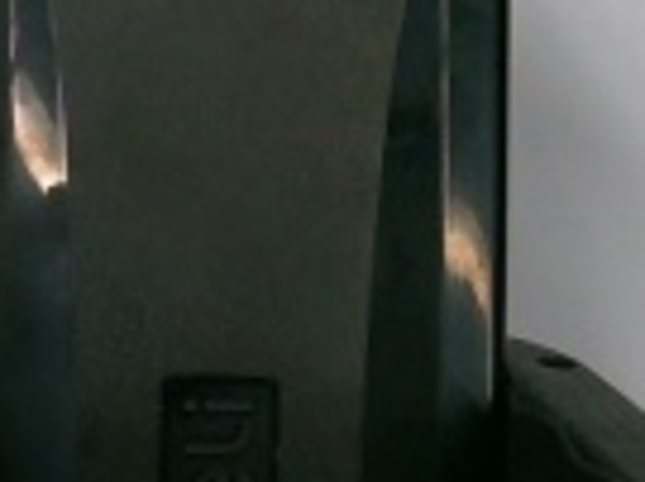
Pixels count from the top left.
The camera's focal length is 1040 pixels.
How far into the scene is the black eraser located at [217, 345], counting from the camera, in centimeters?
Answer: 7.5
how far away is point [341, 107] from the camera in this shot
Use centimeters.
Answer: 8.0
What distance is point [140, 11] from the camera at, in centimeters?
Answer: 7.7
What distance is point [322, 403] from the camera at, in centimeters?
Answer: 7.7
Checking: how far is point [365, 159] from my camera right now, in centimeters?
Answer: 8.0
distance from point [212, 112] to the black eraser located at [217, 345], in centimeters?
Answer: 1.7
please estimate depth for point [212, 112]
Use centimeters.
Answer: 7.7
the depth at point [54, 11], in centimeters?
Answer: 7.6
